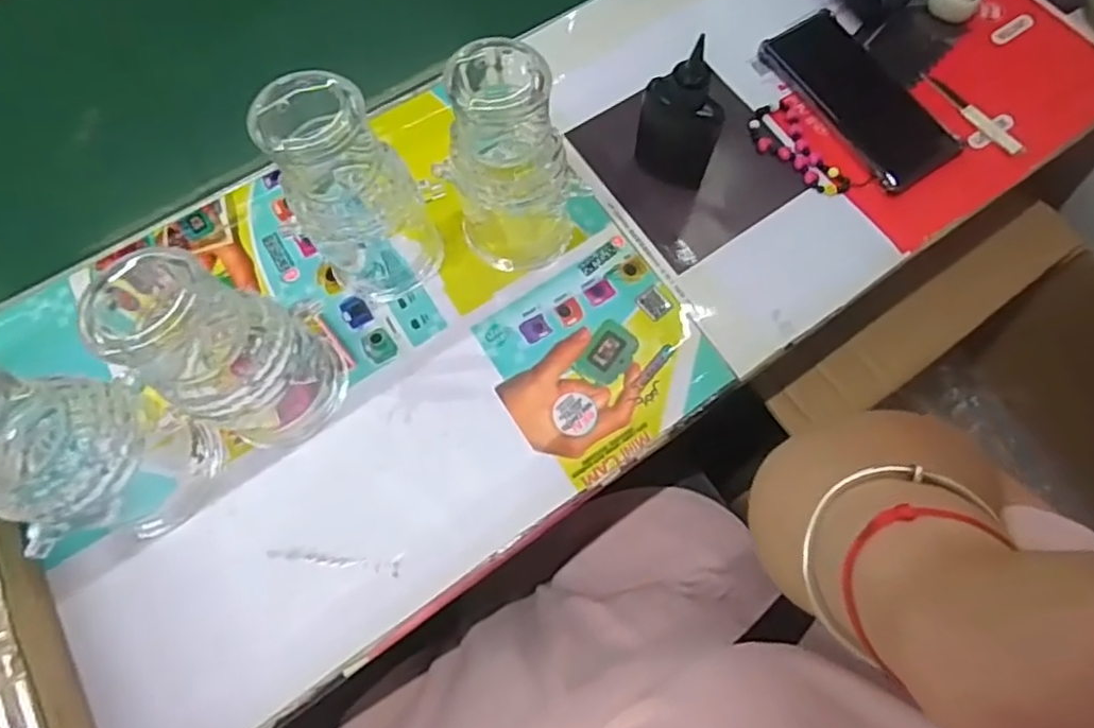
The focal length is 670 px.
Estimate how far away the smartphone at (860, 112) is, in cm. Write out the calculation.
Opposite edges: (784, 30), (927, 176)
Real size across the line of sight ≈ 16.5 cm
Apparent size = √((927 − 784)² + (176 − 30)²) = 204 px
Distance from the camera = focal length × real size ÷ apparent size = 670 × 16.5 ÷ 204 = 54.2 cm
